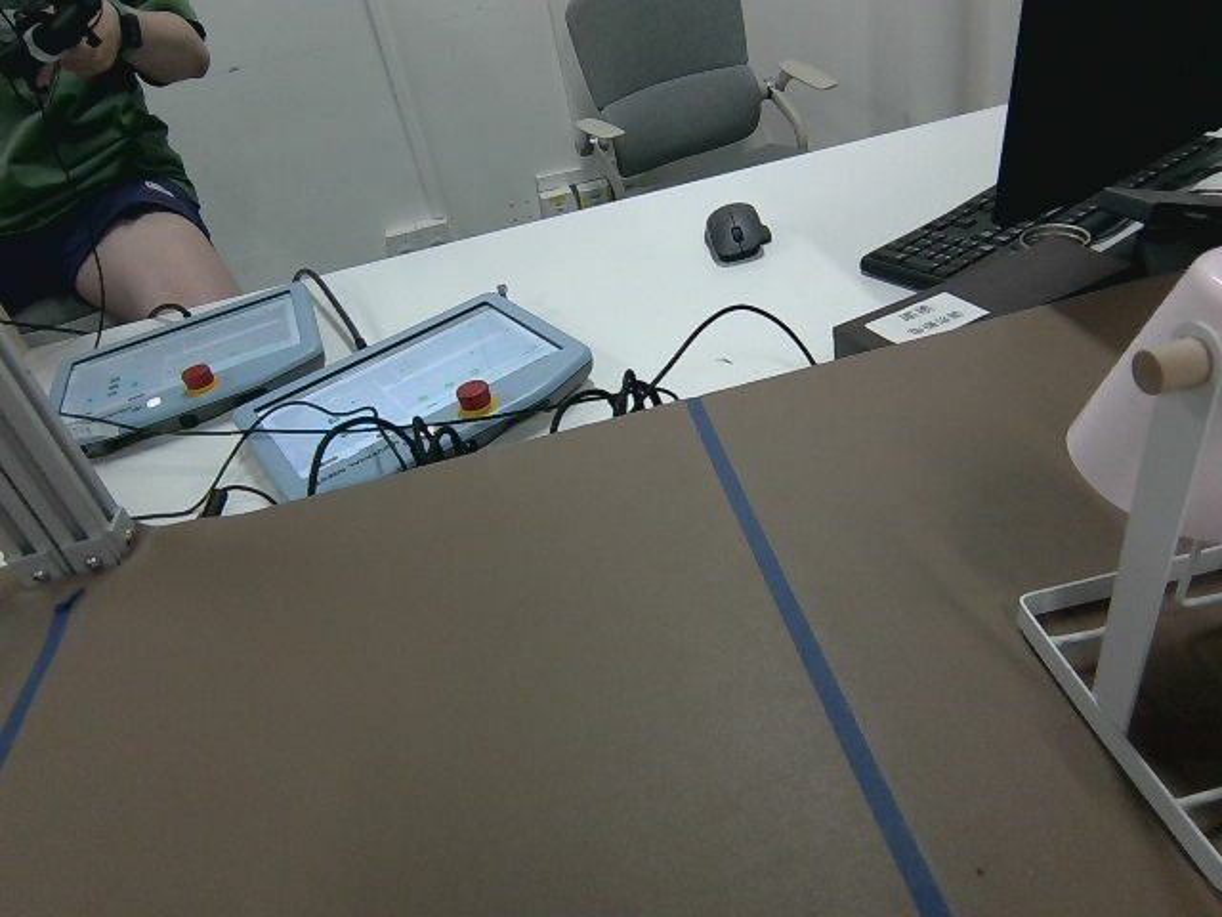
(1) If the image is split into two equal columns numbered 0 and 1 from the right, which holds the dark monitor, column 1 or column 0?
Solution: column 0
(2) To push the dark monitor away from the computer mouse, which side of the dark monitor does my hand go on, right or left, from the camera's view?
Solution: left
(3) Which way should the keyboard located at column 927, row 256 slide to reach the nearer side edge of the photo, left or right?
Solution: right
